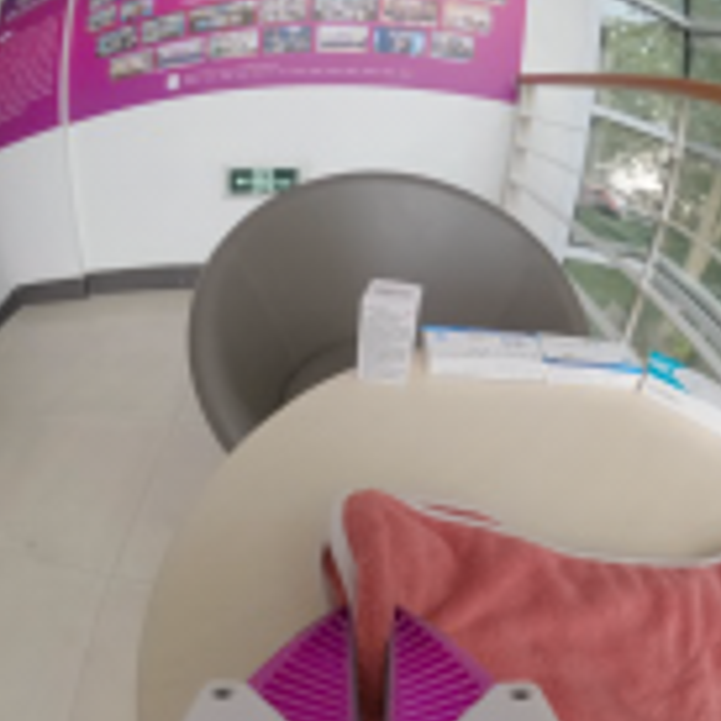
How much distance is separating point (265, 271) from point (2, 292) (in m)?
2.59

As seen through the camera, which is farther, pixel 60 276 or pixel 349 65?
pixel 60 276

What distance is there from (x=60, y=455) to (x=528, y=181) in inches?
90.44

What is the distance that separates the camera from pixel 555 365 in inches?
15.72

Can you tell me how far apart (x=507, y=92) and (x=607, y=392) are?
6.397 ft

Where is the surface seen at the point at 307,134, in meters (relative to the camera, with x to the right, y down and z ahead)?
(-0.249, -1.078, 1.976)

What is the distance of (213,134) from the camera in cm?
197.2

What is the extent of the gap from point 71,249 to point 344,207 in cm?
211.7

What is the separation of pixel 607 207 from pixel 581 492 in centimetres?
232.0

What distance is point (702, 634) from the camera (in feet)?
0.55

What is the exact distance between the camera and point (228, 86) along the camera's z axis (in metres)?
1.83

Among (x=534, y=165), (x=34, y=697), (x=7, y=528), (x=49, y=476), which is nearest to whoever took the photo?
(x=34, y=697)

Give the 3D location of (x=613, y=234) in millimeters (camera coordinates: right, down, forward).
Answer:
(1340, -736, 2162)

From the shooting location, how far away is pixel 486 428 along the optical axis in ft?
1.13

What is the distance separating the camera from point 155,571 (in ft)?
3.27

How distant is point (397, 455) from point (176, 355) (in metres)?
1.72

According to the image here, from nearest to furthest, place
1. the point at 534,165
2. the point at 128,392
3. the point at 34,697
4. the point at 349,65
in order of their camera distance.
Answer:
1. the point at 34,697
2. the point at 128,392
3. the point at 349,65
4. the point at 534,165

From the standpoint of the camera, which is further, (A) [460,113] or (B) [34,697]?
(A) [460,113]

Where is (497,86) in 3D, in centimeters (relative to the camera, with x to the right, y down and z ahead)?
(60.2, -129.5, 177.8)

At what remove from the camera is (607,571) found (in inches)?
8.17

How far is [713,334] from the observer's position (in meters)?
1.68

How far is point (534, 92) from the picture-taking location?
1.67m

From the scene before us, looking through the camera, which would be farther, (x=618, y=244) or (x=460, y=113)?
(x=618, y=244)
